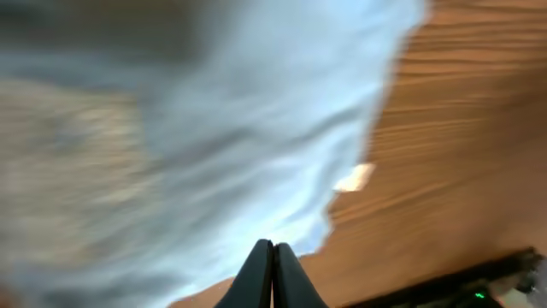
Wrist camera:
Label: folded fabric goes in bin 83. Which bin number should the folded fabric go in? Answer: The folded fabric should go in bin 83.
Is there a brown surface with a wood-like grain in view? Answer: Yes, there is.
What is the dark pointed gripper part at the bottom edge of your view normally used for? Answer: It is normally used for grasping and holding objects.
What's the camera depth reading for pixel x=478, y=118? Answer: 23.9 centimetres
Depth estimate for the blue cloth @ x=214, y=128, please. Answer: 17.8 centimetres
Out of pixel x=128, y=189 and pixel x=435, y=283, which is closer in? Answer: pixel x=128, y=189
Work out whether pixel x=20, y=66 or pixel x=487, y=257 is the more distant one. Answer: pixel x=487, y=257
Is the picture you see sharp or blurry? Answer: Blurry.
